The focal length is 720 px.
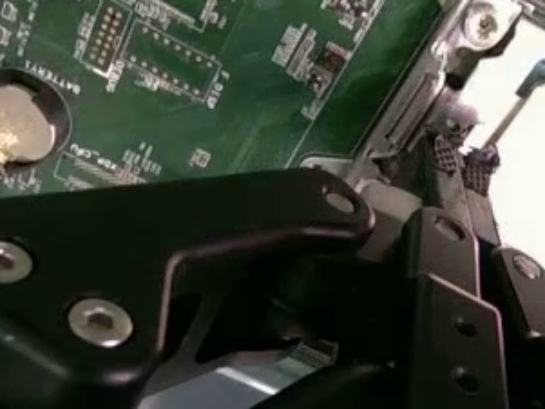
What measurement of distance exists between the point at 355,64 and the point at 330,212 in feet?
0.18

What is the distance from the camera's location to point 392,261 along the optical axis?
11.4cm

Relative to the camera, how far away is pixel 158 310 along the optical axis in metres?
0.08

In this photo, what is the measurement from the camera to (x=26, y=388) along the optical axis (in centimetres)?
7.2

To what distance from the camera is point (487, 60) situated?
5.61 inches

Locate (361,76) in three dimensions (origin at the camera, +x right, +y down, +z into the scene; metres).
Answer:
(0.020, -0.028, 0.157)

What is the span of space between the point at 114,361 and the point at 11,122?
114 mm

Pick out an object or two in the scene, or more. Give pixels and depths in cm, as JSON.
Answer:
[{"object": "corner screw", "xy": [482, 24], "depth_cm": 14.1}]

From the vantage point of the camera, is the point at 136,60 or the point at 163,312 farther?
the point at 136,60

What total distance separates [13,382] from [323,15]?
103 millimetres

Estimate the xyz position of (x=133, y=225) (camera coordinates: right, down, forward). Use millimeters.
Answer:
(-17, 3, 91)

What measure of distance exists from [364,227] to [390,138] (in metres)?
0.05

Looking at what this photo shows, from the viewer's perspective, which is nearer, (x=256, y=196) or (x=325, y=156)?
(x=256, y=196)

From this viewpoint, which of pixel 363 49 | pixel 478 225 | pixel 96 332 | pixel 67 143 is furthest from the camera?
pixel 67 143

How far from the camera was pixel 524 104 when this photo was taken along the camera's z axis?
0.479ft

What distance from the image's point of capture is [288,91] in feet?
0.53

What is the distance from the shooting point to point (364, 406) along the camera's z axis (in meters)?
0.08

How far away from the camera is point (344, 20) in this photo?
0.15m
